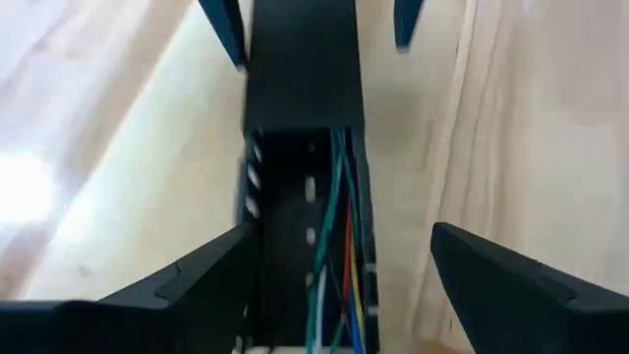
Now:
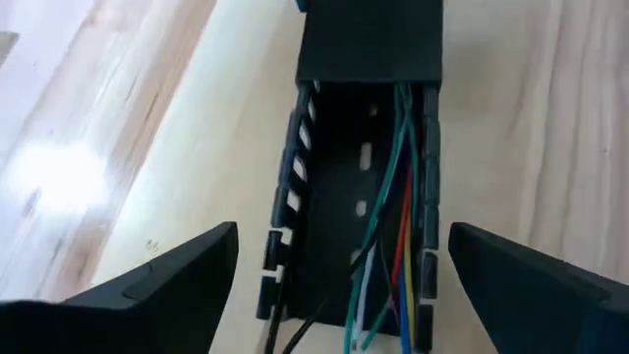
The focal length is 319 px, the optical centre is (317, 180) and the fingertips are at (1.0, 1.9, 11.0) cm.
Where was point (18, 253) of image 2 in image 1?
out of view
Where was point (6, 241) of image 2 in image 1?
out of view
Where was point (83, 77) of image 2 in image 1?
[29, 99]
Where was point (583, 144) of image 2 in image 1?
[473, 190]
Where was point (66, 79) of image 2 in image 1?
[15, 94]
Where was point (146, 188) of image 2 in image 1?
[88, 208]
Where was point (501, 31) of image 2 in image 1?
[414, 87]
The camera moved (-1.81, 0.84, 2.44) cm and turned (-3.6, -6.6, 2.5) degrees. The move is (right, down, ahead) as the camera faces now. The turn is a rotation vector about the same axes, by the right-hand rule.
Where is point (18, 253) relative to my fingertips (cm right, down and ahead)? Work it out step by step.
Match in image 1: out of view, so can't triangulate
Depth by eye ≈ 19.8 cm
Right of the camera ≈ -18.8 cm
Down from the camera ≈ 4.6 cm
Offset = (right, down, depth) − fingertips = (-18.8, 4.6, 19.8) − (1.0, 1.9, 11.0) = (-19.8, 2.7, 8.8) cm
Between the fingers? no
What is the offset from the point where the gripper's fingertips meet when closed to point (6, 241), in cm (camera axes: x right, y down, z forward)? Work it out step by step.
Match in image 1: out of view, so can't triangulate
Depth by eye ≈ 20.1 cm
Right of the camera ≈ -19.8 cm
Down from the camera ≈ 3.9 cm
Offset = (right, down, depth) − fingertips = (-19.8, 3.9, 20.1) − (1.0, 1.9, 11.0) = (-20.8, 2.0, 9.1) cm
Between the fingers? no
